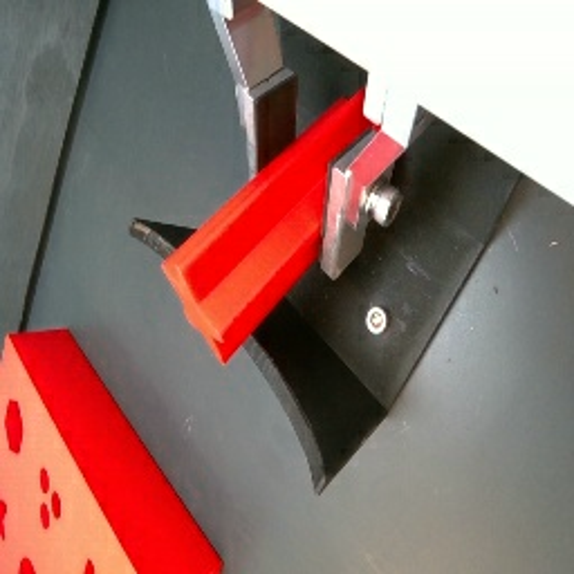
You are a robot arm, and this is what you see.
Quick one: depth of the point at (276, 332)?
Answer: 0.162 m
Could you estimate how far the fixture @ (371, 337) is from the camera?
Answer: 0.171 m
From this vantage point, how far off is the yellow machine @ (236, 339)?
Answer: can't see any yellow machine
